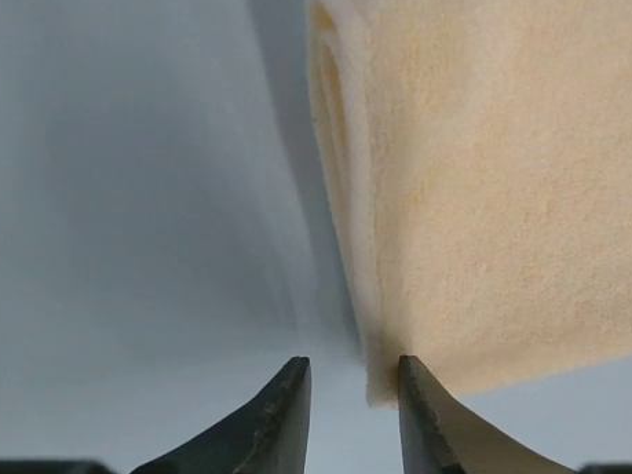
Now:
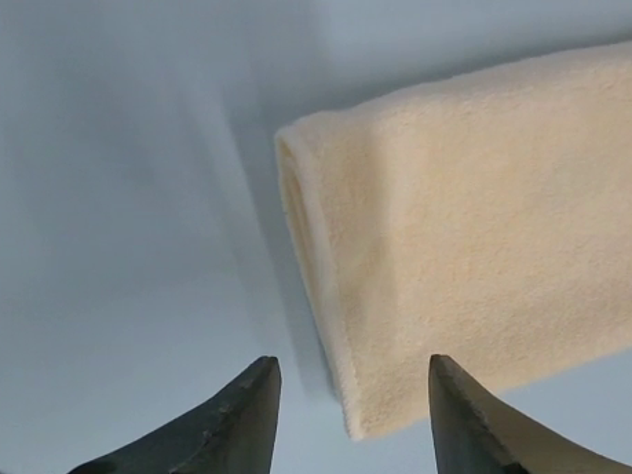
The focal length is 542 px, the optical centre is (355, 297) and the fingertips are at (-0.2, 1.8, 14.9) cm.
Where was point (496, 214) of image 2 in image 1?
[597, 137]
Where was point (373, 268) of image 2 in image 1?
[423, 194]
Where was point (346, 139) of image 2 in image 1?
out of view
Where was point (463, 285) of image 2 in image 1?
[536, 230]
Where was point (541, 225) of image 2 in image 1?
out of view
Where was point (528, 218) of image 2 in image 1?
out of view
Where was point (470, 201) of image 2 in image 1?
[567, 116]
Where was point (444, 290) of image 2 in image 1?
[510, 233]
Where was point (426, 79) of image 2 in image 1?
out of view
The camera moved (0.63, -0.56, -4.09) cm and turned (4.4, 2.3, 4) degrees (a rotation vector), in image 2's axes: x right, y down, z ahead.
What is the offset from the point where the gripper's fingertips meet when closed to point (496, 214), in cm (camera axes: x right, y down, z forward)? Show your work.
Match in image 1: (597, 137)
Lens distortion: small
With the camera's turn undone = (597, 137) rotated by (-4.4, -2.3, -4) degrees = (557, 168)
Shift in x = 557 - 496 = 61 px
Pixels from centre = 557 - 355 = 202 px
Depth = (focal length * move right - pixels from centre * move ahead) / shift = (542 * 0.63 - 202 * (-4.09)) / 61 = (341.46 - (-826.18)) / 61 = 1167.64 / 61 = 19.1 cm
Right of the camera = (x - centre x) * depth / focal length = (496 - 355) * 19.1 / 542 = 5.0 cm
Down from the camera = (y - centre y) * depth / focal length = (214 - 297) * 19.1 / 542 = -2.9 cm
From the fingertips = (right, down, depth) - fingertips = (5.0, -2.9, 19.1) - (-0.2, 1.8, 14.9) = (5.2, -4.7, 4.2) cm
Would closing now pinch that exact spot? no
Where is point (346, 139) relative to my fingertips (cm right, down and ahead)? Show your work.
Match in image 1: out of view, so can't triangulate
Depth ≈ 15.4 cm
Right of the camera = (x - centre x) * depth / focal length = (346 - 355) * 15.4 / 542 = -0.3 cm
Down from the camera = (y - centre y) * depth / focal length = (139 - 297) * 15.4 / 542 = -4.5 cm
From the fingertips = (right, down, depth) - fingertips = (-0.3, -4.5, 15.4) - (-0.2, 1.8, 14.9) = (-0.1, -6.3, 0.5) cm
Would closing now pinch that exact spot? no
